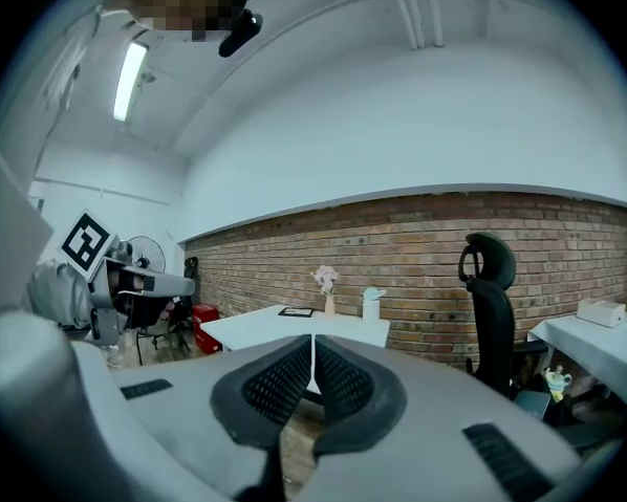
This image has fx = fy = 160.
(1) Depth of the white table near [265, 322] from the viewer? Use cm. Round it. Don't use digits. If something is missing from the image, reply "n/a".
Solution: Seventy-seven centimetres
